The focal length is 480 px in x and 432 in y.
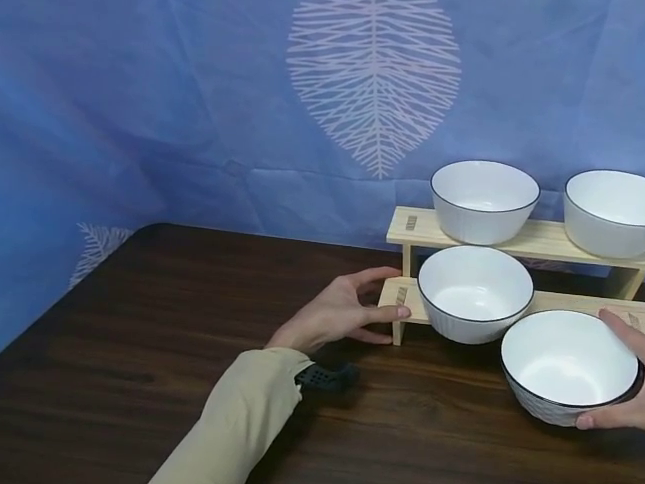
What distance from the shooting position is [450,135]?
50.3 cm

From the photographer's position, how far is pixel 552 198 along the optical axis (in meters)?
0.517

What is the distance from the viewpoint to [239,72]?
0.496 m

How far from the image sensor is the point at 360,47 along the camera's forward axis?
453 millimetres

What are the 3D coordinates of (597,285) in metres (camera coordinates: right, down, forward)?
(0.342, 0.059, 0.542)

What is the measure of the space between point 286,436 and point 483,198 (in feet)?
1.097

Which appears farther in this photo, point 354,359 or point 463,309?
point 354,359

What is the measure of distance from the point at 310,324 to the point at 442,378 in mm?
152

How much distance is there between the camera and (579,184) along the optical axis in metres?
0.450

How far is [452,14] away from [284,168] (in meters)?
0.271

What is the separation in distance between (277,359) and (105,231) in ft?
1.197

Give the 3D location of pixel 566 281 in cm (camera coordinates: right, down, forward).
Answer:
(31.5, 5.6, 57.3)

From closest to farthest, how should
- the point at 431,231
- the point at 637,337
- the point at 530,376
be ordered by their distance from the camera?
the point at 637,337, the point at 530,376, the point at 431,231

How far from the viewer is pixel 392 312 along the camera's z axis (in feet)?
1.574

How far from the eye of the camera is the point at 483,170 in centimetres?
59.0

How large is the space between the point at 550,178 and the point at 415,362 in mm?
272

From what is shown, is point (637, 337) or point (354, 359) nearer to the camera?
point (637, 337)

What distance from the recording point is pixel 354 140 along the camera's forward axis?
526 millimetres

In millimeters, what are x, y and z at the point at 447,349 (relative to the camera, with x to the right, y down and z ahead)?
(136, 132, 507)

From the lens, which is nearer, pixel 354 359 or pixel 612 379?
pixel 612 379

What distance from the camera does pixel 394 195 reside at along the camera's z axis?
574 mm

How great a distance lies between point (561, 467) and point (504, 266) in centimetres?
20.9

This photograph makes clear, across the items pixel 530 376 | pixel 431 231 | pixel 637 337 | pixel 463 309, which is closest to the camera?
pixel 637 337
